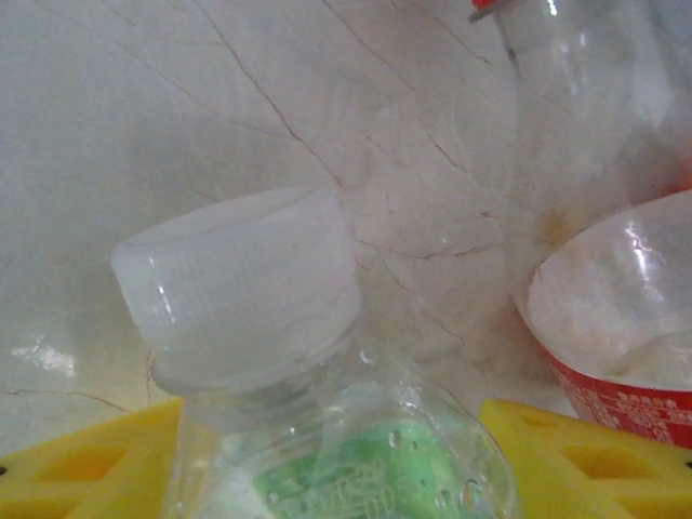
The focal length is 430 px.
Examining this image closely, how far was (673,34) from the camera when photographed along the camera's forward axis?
110 millimetres

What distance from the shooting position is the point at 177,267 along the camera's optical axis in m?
0.08

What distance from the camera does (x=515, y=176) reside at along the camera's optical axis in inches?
4.13

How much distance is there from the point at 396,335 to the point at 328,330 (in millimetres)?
25

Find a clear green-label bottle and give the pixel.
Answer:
(238,288)

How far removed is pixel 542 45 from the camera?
0.10m

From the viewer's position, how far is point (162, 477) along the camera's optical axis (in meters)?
0.07

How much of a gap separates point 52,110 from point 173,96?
2.1 centimetres

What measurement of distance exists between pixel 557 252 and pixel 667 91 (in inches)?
2.10

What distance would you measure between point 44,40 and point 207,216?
40mm

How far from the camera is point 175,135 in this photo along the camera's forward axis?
8.2 centimetres

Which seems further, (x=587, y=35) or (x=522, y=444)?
(x=587, y=35)

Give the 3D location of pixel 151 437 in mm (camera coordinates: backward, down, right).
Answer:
(-71, 30, -32)

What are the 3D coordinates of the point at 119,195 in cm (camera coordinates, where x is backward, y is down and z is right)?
(-8.1, -1.3, -4.2)

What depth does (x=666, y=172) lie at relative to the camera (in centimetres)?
11.8

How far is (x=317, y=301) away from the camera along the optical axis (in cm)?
8.5

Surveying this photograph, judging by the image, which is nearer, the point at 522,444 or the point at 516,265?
the point at 522,444
